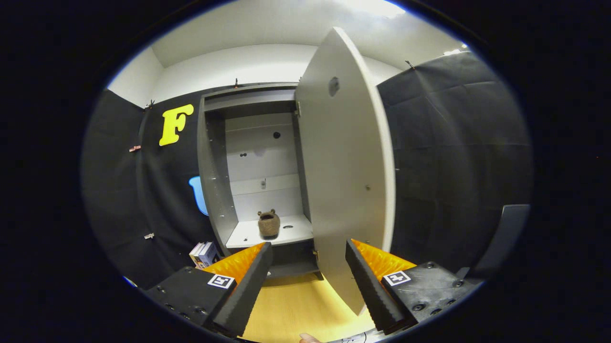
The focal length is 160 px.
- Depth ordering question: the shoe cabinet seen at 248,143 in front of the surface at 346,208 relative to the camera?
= nope
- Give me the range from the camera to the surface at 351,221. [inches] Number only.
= 10.4
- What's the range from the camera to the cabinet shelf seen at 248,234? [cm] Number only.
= 53.4
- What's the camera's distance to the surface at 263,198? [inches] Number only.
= 28.5
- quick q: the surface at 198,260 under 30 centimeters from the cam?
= nope
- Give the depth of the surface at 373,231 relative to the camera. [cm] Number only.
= 20.3
